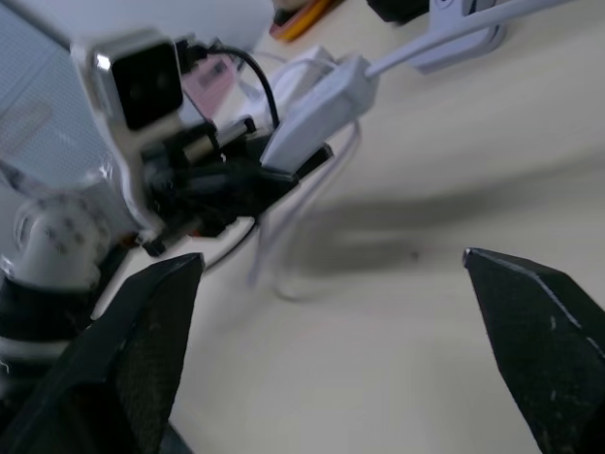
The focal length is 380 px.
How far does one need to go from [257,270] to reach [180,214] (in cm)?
13.3

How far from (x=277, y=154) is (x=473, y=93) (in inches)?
6.57

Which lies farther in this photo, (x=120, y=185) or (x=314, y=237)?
(x=314, y=237)

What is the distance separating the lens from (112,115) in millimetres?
191

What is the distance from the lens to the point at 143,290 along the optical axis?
71mm

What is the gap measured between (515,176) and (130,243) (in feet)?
0.818

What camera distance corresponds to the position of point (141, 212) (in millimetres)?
215

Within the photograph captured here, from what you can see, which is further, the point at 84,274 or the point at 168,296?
the point at 84,274

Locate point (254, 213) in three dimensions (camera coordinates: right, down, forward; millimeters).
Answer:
(-23, -6, 181)

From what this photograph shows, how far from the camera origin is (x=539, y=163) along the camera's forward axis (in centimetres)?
19.5

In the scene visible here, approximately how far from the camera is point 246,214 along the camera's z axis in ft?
0.604

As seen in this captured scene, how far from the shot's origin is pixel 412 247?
227mm

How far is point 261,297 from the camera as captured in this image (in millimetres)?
309

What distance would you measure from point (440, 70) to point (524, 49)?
62mm

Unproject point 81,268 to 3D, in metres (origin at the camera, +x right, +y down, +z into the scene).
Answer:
(-0.148, 0.028, 0.252)

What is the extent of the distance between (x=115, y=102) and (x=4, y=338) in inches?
7.14

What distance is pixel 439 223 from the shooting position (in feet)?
0.727

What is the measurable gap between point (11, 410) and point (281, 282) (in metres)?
0.202

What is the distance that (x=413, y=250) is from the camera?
0.737 feet

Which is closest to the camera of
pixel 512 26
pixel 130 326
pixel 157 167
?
pixel 130 326

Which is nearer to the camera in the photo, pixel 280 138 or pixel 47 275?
pixel 280 138

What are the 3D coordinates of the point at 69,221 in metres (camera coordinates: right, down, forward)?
(-0.150, -0.003, 0.242)

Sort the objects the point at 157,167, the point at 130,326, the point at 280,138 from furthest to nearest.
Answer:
the point at 157,167 > the point at 280,138 > the point at 130,326
